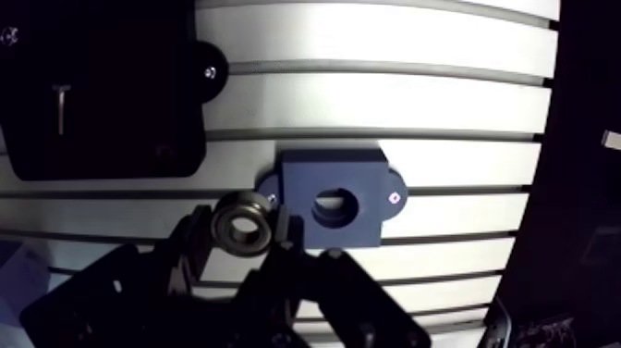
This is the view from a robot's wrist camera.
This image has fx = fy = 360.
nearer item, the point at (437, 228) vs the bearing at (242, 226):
The bearing at (242, 226).
